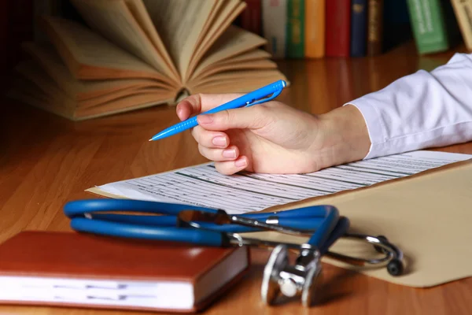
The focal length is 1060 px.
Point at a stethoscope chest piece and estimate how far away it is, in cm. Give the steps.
Location: (291, 275)
Edge pixels: (260, 292), (318, 259)
Size in the image = sqrt((318 - 260)^2 + (292 - 259)^2) = 67 px
Actual size ≈ 4.7 cm
Depth = focal length * actual size / size in the image = 1060 * 4.7 / 67 = 74.4 cm
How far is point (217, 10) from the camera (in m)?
1.503
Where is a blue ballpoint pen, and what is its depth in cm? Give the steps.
Location: (230, 105)
Edge pixels: (149, 139), (286, 84)
Size in the image = sqrt((286 - 149)^2 + (139 - 84)^2) = 148 px
Actual size ≈ 14.8 cm
Depth = focal length * actual size / size in the image = 1060 * 14.8 / 148 = 106.0 cm
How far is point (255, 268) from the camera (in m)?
0.827
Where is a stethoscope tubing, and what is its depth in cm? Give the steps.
Location: (205, 235)
Edge pixels: (64, 211), (342, 230)
Size in the image = sqrt((342 - 64)^2 + (230 - 211)^2) = 279 px
Actual size ≈ 21.4 cm
Depth = focal length * actual size / size in the image = 1060 * 21.4 / 279 = 81.3 cm
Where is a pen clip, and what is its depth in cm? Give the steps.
Location: (264, 99)
Edge pixels: (244, 106), (281, 92)
Size in the image = sqrt((281 - 244)^2 + (106 - 92)^2) = 40 px
Actual size ≈ 4.0 cm
Depth = focal length * actual size / size in the image = 1060 * 4.0 / 40 = 106.0 cm
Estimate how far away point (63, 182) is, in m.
1.074
